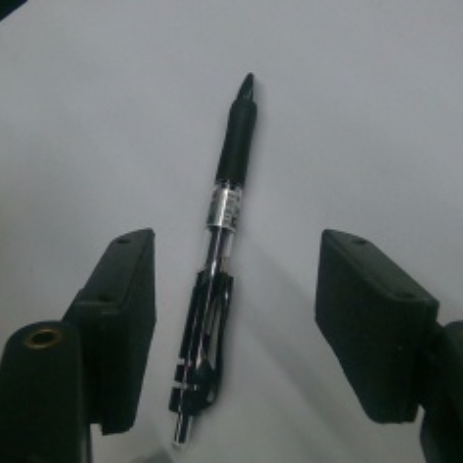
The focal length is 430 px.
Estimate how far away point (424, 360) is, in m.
0.07
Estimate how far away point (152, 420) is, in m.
0.15
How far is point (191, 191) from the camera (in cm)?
18.3
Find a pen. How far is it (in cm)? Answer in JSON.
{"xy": [193, 397], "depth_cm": 14.4}
